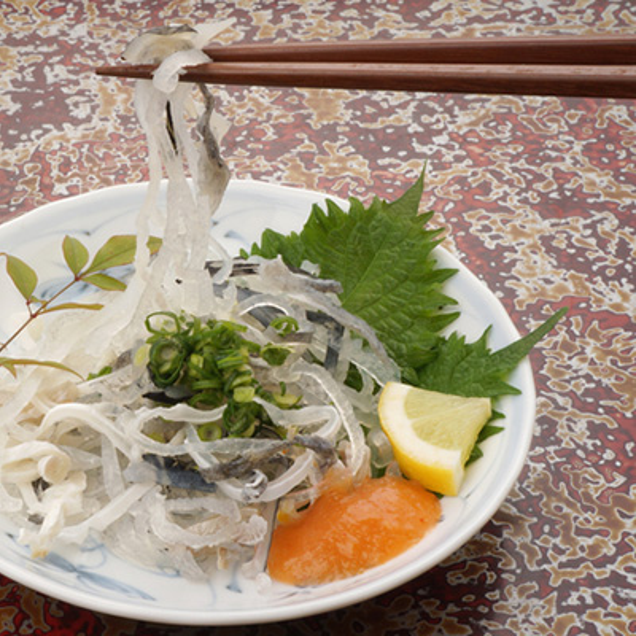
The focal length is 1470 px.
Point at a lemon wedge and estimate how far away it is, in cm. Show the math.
Pixel: (431, 433)
Endpoints: (390, 382), (463, 479)
Span in pixels = sqrt((463 - 390)**2 + (479 - 382)**2) = 121 px
Physical span ~ 3.6 cm
Distance = focal length * physical span / span in pixels = 1470 * 3.6 / 121 = 43.7 cm
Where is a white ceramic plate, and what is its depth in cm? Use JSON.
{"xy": [97, 563], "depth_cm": 42.2}
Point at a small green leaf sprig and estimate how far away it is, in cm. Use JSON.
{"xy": [35, 307], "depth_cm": 50.7}
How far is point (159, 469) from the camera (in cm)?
43.6
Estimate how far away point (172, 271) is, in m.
0.46
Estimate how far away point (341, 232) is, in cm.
49.6
